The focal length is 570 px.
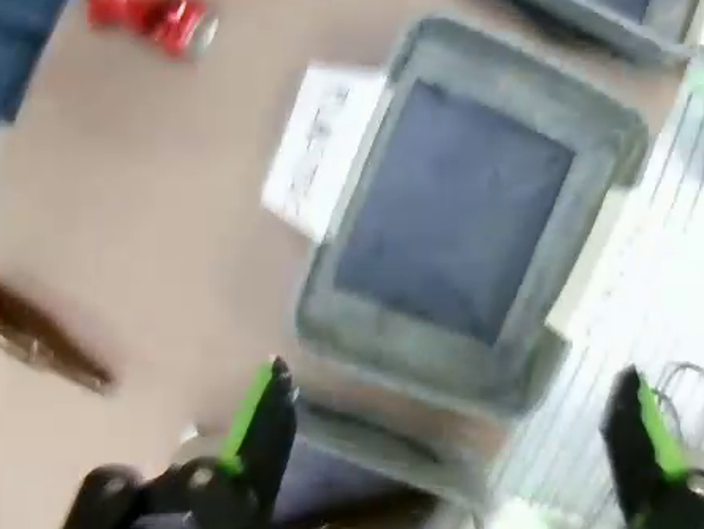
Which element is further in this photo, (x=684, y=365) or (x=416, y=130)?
(x=684, y=365)

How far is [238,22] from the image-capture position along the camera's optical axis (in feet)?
1.65

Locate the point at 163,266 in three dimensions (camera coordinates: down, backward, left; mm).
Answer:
(2, -517, 177)

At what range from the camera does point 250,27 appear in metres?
0.50

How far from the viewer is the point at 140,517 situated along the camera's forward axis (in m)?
0.09

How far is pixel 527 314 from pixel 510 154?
147 mm

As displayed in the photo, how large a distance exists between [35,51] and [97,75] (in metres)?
0.08

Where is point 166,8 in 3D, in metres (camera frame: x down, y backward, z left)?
(-0.224, -0.457, 0.169)

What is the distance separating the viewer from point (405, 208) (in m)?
0.50

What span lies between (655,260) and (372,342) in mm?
429

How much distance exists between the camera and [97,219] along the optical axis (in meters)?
0.52

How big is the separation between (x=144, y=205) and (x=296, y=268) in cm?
15.7

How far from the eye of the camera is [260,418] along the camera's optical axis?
11.6 centimetres

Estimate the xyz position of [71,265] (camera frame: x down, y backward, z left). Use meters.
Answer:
(0.001, -0.517, 0.276)

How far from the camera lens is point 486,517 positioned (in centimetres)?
44.6

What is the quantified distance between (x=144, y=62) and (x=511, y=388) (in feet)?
1.49

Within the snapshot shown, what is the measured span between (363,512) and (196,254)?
291mm

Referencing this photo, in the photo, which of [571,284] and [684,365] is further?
[684,365]

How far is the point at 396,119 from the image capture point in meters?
0.49

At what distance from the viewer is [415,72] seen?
483 mm
